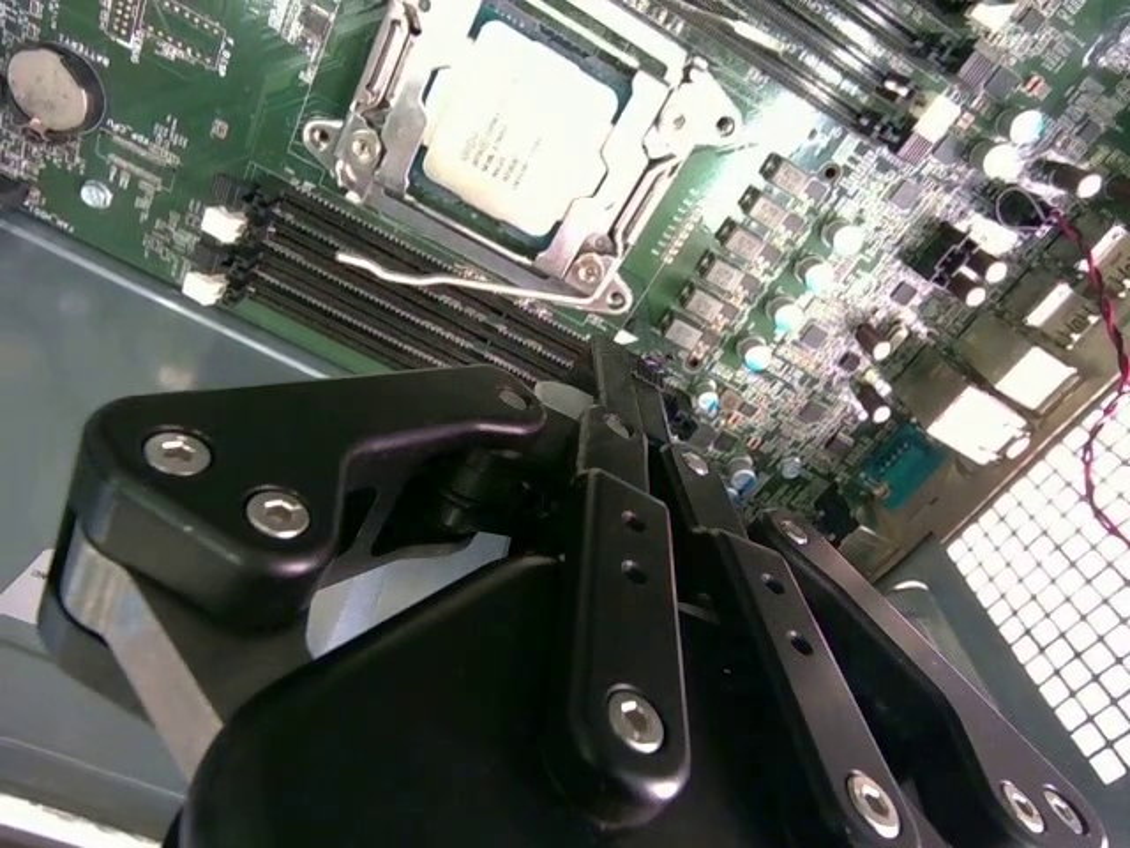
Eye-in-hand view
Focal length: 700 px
Prompt: Would you mind estimating how wide the seated cpu is? (in inches)
Response: 1.8 inches.

Prompt: Estimate how far the green board near (158, 161) lies from the cpu cover near (661, 135) in the physical scene. (in inches)
Response: 5.5 inches.

